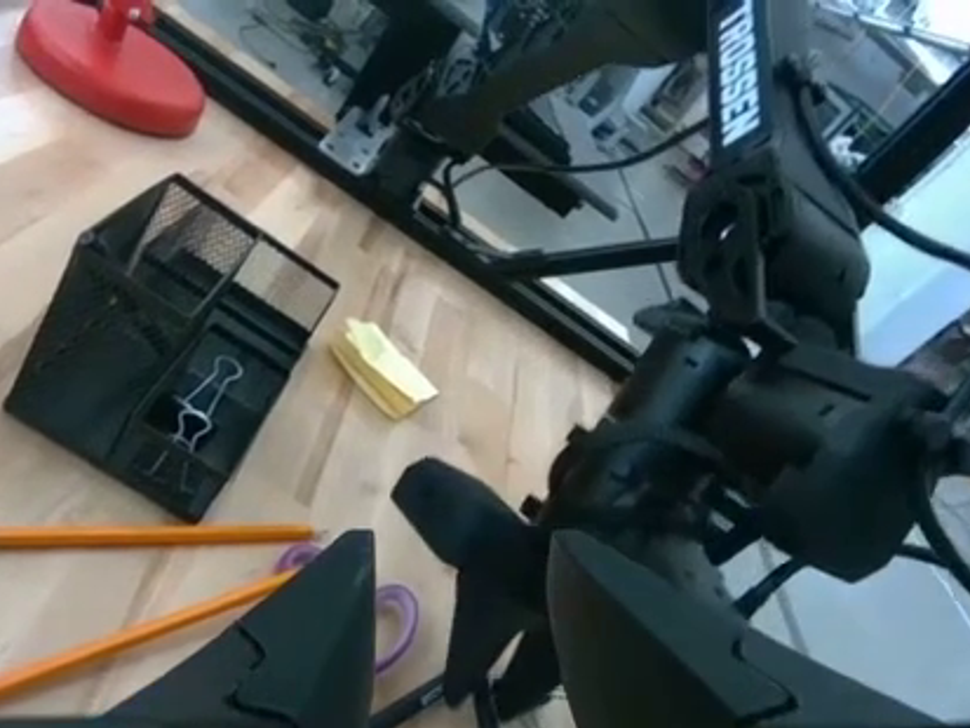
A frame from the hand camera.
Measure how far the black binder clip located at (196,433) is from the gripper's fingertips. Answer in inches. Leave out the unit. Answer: 10.7
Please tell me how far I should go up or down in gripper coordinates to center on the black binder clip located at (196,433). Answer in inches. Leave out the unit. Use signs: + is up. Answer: -2.7
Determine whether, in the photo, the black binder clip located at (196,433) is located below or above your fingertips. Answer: above
